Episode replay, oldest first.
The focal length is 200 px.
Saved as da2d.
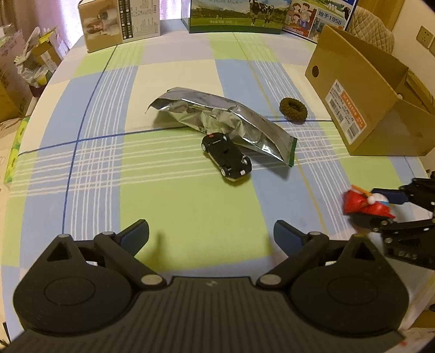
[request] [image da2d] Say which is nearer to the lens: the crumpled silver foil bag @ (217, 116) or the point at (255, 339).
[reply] point at (255, 339)
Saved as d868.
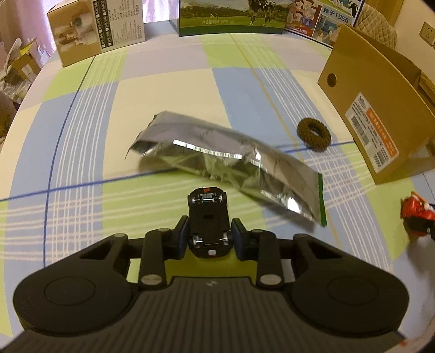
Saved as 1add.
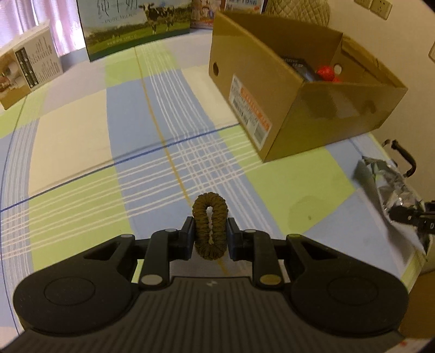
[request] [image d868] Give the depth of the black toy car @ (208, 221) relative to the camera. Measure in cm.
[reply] 14.2
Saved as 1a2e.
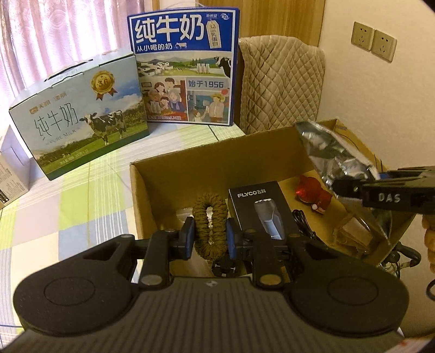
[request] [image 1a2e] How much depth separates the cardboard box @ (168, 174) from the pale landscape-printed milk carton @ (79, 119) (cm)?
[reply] 7.6
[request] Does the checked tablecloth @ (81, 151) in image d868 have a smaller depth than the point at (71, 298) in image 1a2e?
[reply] no
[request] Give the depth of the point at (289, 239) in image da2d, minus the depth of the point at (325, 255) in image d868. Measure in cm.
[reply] 3.8
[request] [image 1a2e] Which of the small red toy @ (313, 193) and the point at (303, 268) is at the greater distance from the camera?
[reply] small red toy @ (313, 193)
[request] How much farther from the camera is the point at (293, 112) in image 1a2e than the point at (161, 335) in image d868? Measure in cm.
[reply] 65.1
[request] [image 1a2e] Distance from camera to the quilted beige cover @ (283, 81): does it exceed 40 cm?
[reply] yes
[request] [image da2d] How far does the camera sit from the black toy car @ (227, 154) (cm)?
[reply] 21.8
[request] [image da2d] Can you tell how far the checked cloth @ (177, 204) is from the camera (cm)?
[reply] 20.5
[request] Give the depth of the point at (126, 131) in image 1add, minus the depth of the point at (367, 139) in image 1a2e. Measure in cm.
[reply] -31.2
